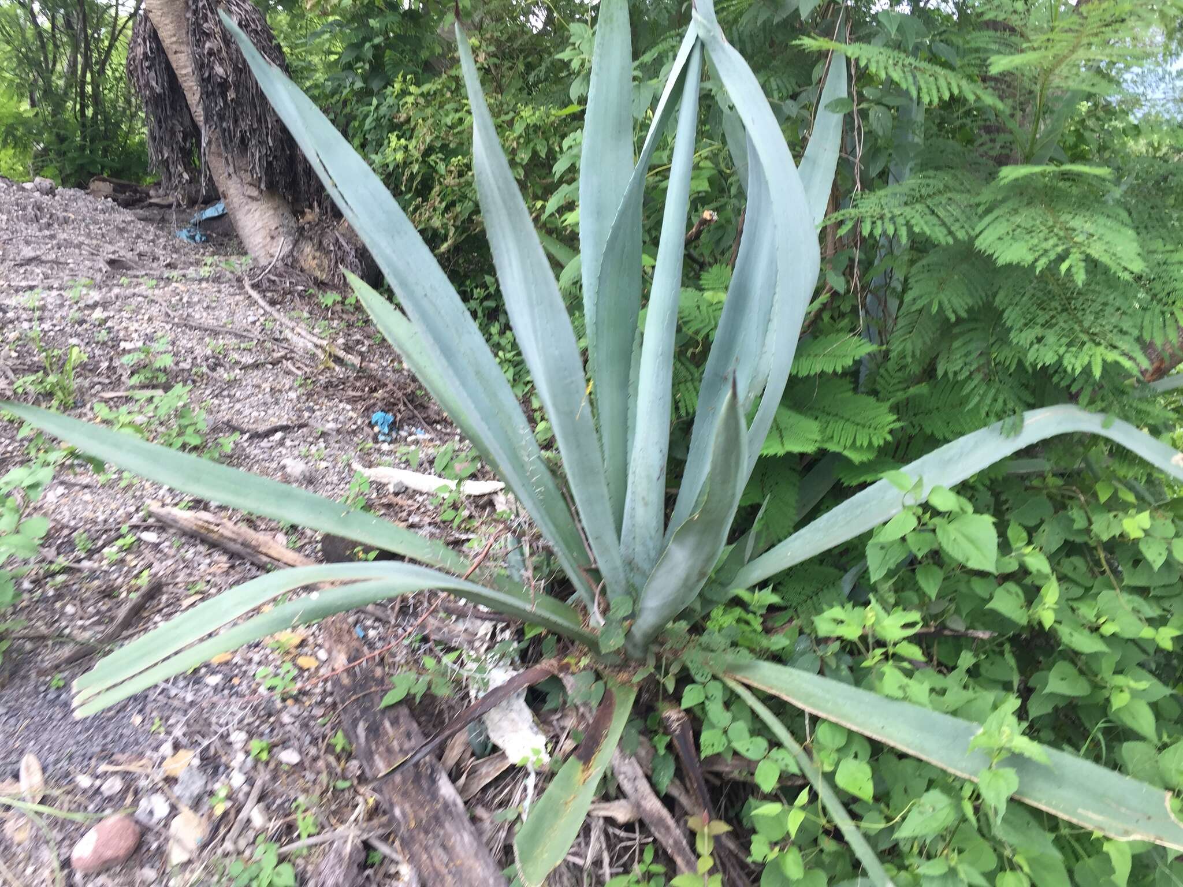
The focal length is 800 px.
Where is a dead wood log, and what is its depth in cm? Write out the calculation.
Position in the image: (229, 536)
Edges: (147, 506), (315, 562)
Size in the image = √((315 - 147)² + (562 - 506)²) = 177 px
Real size ≈ 35.9 cm
Depth = focal length · real size / size in the image = 800 · 35.9 / 177 = 162.3 cm
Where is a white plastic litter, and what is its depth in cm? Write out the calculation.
Position in the image: (426, 481)
Edges: (354, 470), (503, 488)
Size in the image = √((503 - 354)² + (488 - 470)²) = 150 px
Real size ≈ 34.8 cm
Depth = focal length · real size / size in the image = 800 · 34.8 / 150 = 185.6 cm
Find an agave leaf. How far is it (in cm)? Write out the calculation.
Position in the image: (423, 301)
Edges: (224, 17), (583, 561)
Size in the image = √((583 - 224)² + (561 - 17)²) = 652 px
Real size ≈ 100.4 cm
Depth = focal length · real size / size in the image = 800 · 100.4 / 652 = 123.2 cm
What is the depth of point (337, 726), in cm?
134.4
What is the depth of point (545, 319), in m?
1.226
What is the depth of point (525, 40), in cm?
240.7
